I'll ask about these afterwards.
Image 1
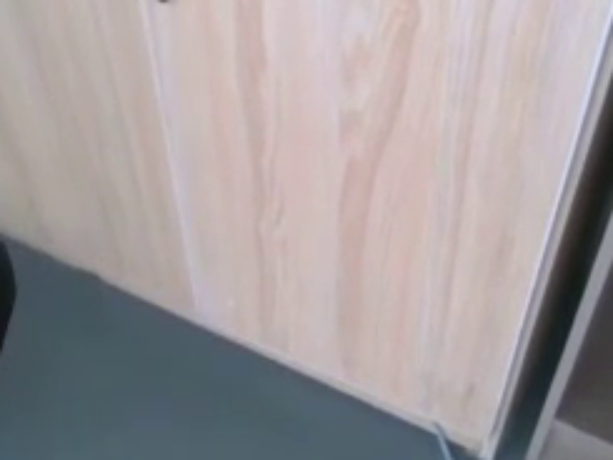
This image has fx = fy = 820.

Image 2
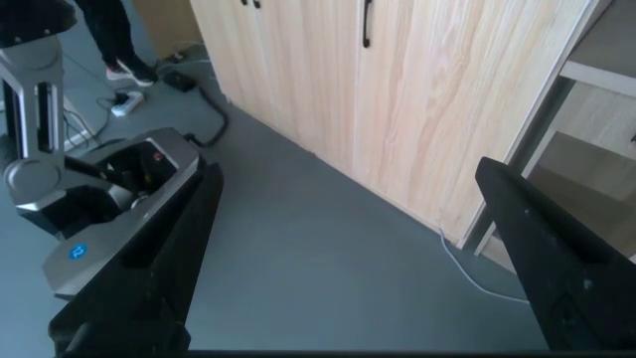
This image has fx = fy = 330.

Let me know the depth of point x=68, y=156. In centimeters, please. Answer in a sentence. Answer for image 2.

From the look of it, point x=68, y=156 is 88.4 centimetres from the camera.

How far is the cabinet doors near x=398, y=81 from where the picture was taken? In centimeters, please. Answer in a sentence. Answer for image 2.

The cabinet doors near x=398, y=81 have a depth from the camera of 78.0 centimetres.

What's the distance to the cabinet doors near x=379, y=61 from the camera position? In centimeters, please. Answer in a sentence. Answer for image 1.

The depth of the cabinet doors near x=379, y=61 is 70.0 centimetres.

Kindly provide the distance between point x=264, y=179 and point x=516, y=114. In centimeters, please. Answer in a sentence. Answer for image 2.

The segment joining point x=264, y=179 and point x=516, y=114 has a length of 82.6 centimetres.

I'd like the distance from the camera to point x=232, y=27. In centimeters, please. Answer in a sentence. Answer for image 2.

Point x=232, y=27 lies at roughly 108.2 centimetres from the camera.

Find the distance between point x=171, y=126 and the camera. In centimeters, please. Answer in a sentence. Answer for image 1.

The z-distance from the camera to point x=171, y=126 is 86.6 centimetres.

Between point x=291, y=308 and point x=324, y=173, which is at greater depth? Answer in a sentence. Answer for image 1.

Of the two, point x=291, y=308 and point x=324, y=173, the farther is point x=291, y=308.

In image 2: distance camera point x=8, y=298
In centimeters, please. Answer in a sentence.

Point x=8, y=298 is at a depth of 100.2 centimetres.

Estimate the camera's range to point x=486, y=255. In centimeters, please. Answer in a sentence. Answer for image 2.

The z-distance from the camera to point x=486, y=255 is 100.7 centimetres.

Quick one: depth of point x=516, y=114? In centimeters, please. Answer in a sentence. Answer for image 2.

Measured from the camera, point x=516, y=114 is 65.3 centimetres away.

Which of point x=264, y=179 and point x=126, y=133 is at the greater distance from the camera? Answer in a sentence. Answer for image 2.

Measured from the camera, the farther of point x=264, y=179 and point x=126, y=133 is point x=126, y=133.

